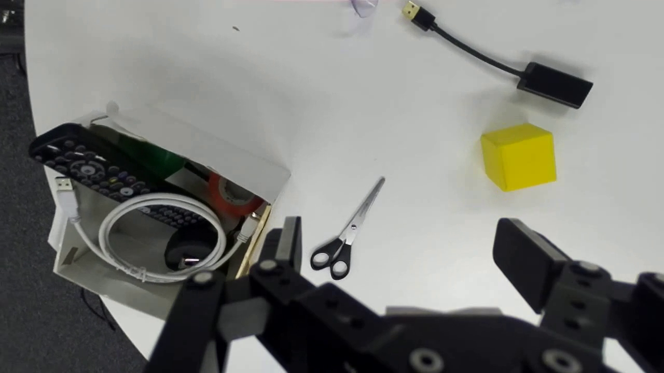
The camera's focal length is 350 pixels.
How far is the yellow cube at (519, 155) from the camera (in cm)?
36.1
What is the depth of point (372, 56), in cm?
36.5
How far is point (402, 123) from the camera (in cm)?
38.5
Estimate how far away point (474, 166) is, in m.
0.394
